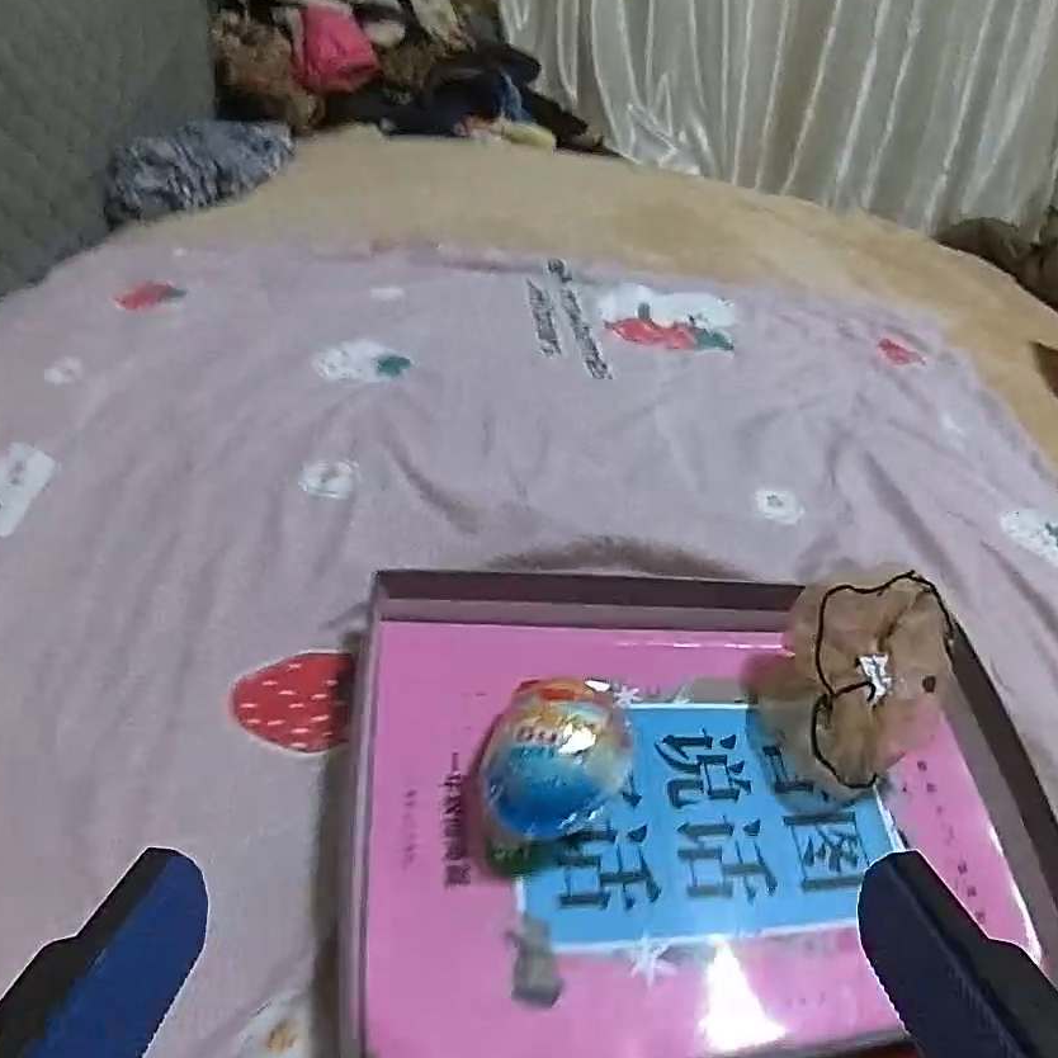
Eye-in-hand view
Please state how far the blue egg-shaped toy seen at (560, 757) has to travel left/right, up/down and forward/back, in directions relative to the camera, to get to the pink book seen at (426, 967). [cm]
left: 4.7, down: 7.4 and back: 1.9
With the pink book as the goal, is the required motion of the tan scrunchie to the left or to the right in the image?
left
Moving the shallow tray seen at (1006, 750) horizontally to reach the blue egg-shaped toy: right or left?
left
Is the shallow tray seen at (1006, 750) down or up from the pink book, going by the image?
up
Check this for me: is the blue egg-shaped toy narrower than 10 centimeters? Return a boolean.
True
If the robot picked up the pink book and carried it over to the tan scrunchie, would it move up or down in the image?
up
